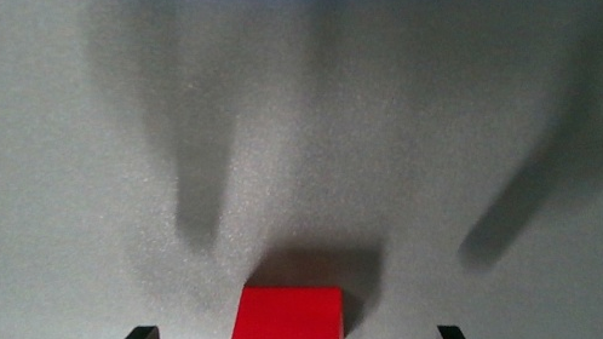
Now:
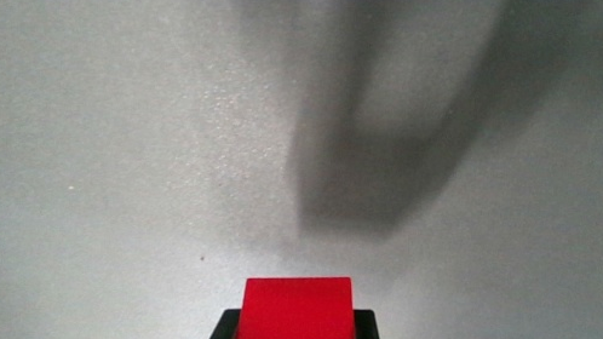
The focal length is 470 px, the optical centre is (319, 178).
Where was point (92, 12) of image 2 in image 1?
out of view
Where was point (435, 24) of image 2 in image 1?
[308, 120]
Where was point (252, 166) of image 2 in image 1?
[155, 255]
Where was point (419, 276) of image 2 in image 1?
out of view
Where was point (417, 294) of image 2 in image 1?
out of view
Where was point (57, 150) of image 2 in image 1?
out of view
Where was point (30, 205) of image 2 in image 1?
out of view
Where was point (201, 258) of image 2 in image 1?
out of view
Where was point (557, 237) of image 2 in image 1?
[479, 311]
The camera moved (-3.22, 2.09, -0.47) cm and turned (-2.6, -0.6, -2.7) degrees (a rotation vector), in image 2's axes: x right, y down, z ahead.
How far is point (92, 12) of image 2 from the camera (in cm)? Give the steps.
Same point in image 1: out of view, so can't triangulate
Estimated depth: about 13.5 cm
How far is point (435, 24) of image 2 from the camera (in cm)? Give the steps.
Same point in image 1: (308, 120)
Lens distortion: small
Without the rotation = (308, 120) rotated by (2.6, 0.6, 2.7) degrees = (316, 98)
Parallax in x = 316 - 435 = -119 px
Pixels from centre = 316 - 319 = -3 px
Depth = (focal length * move right - pixels from centre * move ahead) / parallax = (470 * (-3.22) - (-3) * (-0.47)) / (-119) = (-1513.4 - 1.41) / (-119) = -1514.81 / (-119) = 12.7 cm
